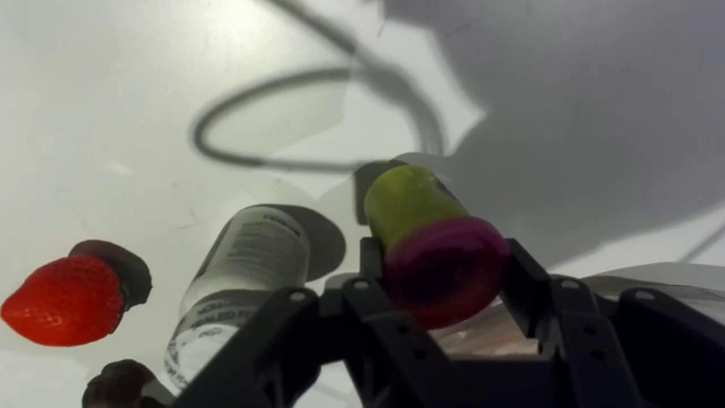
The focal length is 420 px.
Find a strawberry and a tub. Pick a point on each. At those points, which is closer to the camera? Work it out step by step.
Strawberry: at (64, 300), depth ≈ 19.1 cm
Tub: at (416, 209), depth ≈ 15.5 cm
Compare the depths: 15.5 < 19.1
Answer: tub
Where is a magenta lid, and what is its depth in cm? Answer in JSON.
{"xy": [447, 272], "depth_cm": 14.8}
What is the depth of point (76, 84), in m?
0.182
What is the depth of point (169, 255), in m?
0.222
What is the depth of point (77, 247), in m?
0.218
